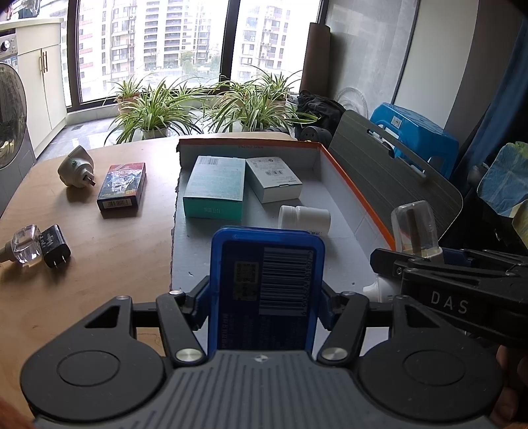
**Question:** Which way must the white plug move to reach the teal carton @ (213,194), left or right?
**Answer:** right

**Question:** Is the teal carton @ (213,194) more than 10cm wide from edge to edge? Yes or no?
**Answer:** no

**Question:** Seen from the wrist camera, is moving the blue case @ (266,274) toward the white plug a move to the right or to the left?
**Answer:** left

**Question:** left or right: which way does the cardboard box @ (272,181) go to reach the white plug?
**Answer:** left

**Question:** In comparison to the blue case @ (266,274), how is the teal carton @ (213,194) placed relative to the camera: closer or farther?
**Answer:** farther

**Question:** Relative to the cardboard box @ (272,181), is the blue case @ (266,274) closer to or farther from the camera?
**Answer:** closer

